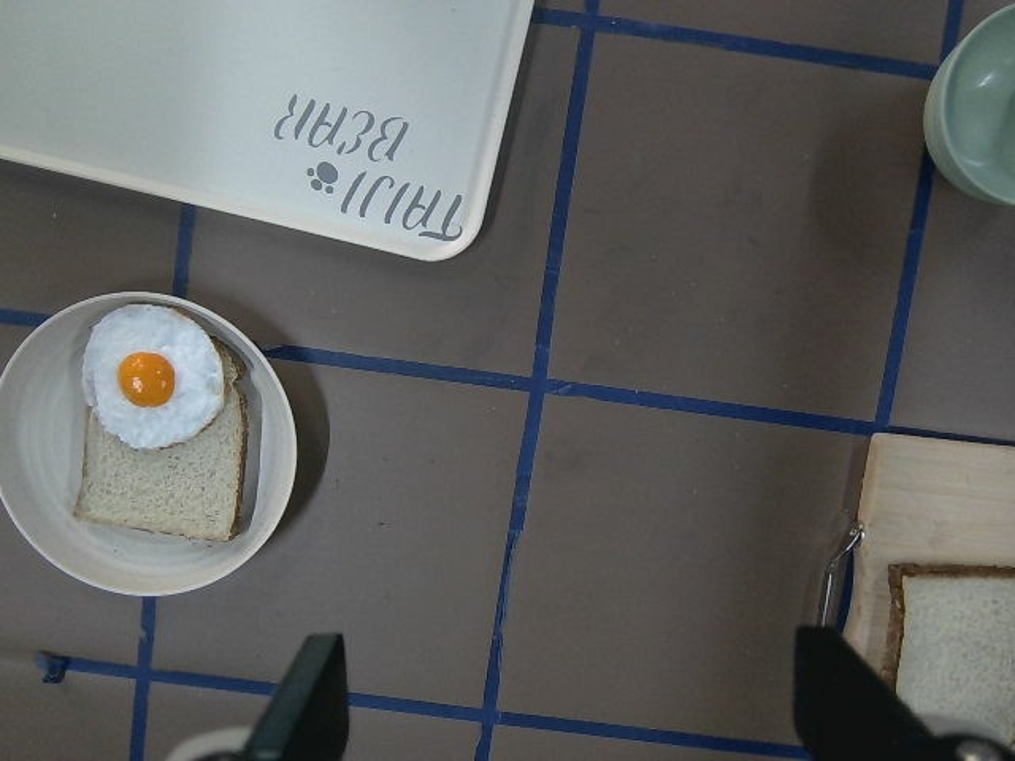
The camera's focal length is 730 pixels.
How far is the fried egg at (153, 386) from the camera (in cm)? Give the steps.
Physical span ≈ 9.2 cm
Opposite edges: (153, 305), (153, 447)
Apparent span = 447 − 305 = 142 px
Depth = focal length × physical span ÷ apparent span = 730 × 9.2 ÷ 142 = 47.3 cm
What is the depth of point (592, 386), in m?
0.502
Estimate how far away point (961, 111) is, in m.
0.469
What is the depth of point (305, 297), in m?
0.493
